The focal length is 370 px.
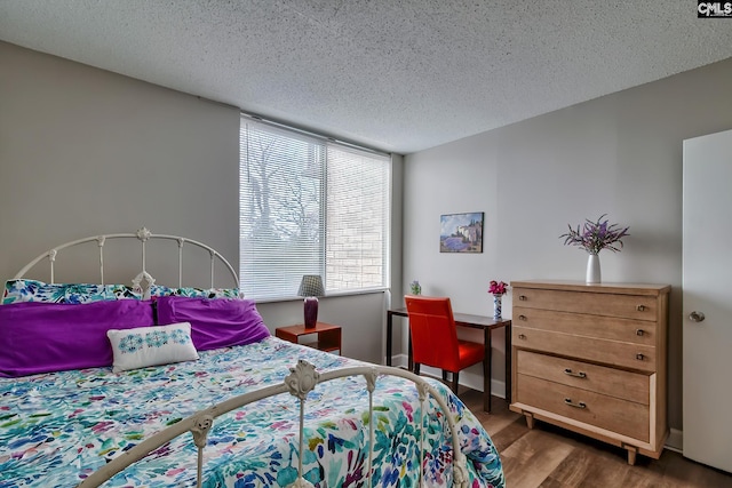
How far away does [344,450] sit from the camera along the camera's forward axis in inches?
43.7

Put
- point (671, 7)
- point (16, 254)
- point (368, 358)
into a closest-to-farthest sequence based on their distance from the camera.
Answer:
point (671, 7), point (16, 254), point (368, 358)

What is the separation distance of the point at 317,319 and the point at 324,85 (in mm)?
2018

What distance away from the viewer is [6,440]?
1.10m

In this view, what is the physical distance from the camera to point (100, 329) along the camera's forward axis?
1888 mm

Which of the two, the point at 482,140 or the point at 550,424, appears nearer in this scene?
the point at 550,424

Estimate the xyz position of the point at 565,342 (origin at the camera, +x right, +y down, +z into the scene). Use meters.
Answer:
(1.33, 0.66, 2.49)

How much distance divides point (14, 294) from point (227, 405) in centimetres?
175

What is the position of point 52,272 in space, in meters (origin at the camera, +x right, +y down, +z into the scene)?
(-1.82, 0.17, 2.16)

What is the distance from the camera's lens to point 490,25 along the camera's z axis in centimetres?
189

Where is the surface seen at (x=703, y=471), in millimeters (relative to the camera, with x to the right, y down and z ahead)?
(1943, 1309, 2143)

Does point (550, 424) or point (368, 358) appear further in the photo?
point (368, 358)

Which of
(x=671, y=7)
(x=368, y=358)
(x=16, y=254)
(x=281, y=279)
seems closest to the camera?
(x=671, y=7)

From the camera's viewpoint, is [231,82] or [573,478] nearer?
[573,478]

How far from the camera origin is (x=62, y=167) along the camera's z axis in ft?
7.29

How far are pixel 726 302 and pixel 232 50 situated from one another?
3.17 metres

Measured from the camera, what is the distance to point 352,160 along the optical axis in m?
3.92

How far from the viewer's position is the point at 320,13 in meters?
1.81

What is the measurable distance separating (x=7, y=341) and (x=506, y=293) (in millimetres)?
3296

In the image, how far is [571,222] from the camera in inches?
116

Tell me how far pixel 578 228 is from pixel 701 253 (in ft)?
2.60

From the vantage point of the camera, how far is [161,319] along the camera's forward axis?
6.93 feet

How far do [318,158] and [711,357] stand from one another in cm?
321
